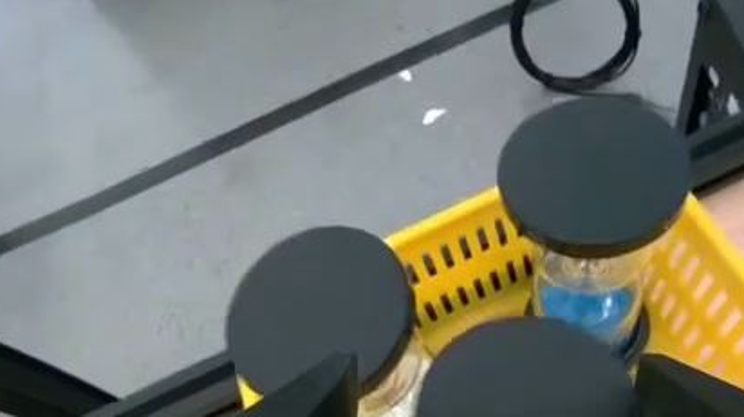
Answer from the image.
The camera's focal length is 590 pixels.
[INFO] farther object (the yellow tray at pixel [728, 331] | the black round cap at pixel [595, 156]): yellow tray
